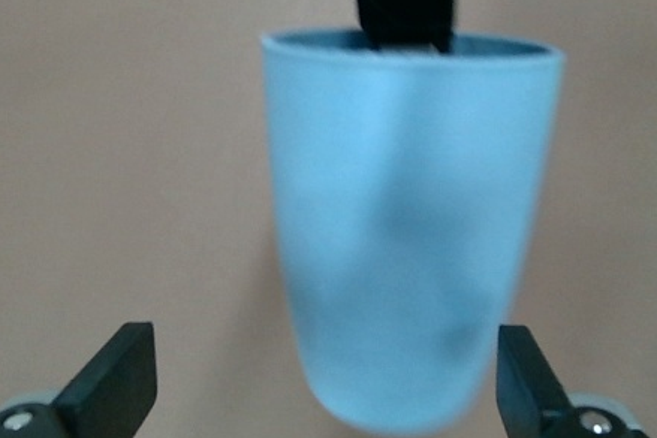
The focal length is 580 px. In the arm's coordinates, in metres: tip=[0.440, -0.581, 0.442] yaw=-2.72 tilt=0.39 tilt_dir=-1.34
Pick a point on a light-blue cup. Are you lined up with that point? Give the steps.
Light-blue cup: at (409, 156)
Where the gripper would land: (325, 354)
Error right in the image ≈ 0.021 m
Error up in the image ≈ 0.052 m
Image right, in the arm's axes = (cos(yaw), sin(yaw)) = (cos(-2.72), sin(-2.72)) = (-0.912, -0.409)
Image up, in the arm's axes = (-sin(yaw), cos(yaw)) = (0.409, -0.912)
Move = error right × image right + error up × image up = 0.021 × (-0.912, -0.409) + 0.052 × (0.409, -0.912) = (0.002, -0.056) m
Target = tip + move = (0.440, -0.581) + (0.002, -0.056) = (0.442, -0.637) m
Length of the move = √(0.002² + (-0.056)²) = 0.056 m
Lined up (within 0.02 m)? 0.056 ≥ 0.02, so no
